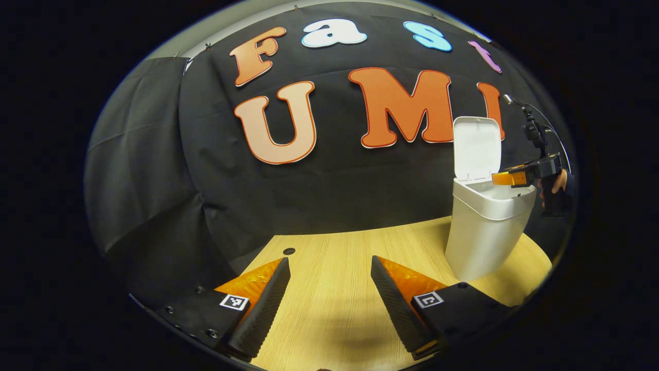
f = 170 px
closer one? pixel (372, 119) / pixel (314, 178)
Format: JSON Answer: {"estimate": "pixel (372, 119)"}
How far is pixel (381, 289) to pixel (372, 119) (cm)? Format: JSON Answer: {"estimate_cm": 48.5}
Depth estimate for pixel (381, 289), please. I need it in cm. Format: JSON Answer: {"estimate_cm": 10.5}
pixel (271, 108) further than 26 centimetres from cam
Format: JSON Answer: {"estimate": true}
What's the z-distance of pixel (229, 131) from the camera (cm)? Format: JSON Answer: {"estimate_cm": 52.3}
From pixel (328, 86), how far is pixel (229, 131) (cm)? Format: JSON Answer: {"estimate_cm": 41.4}
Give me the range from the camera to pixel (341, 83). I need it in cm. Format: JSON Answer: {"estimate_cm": 41.0}
